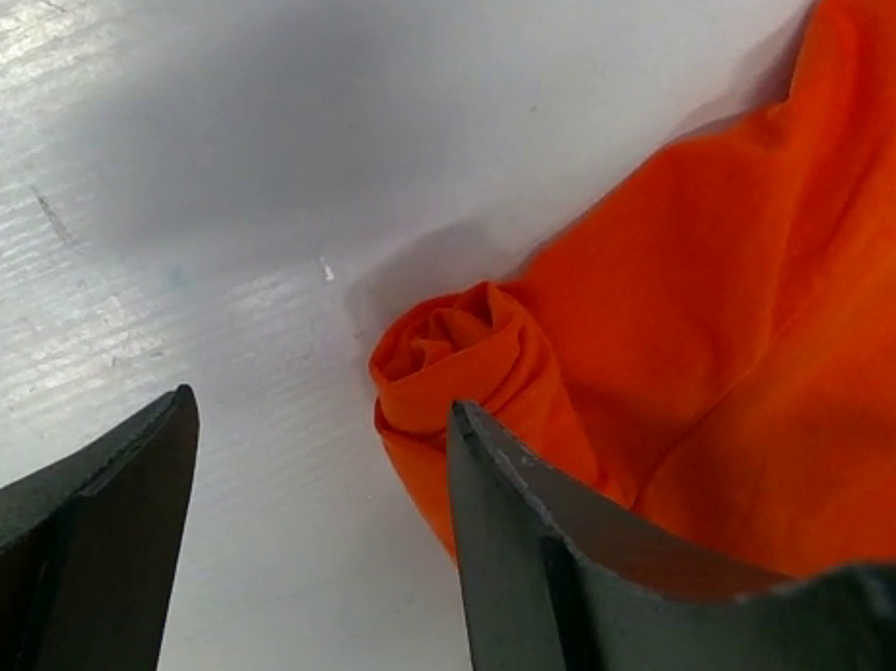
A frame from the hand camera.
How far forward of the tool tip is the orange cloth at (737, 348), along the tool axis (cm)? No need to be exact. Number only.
5
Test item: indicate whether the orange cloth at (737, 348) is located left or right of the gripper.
right
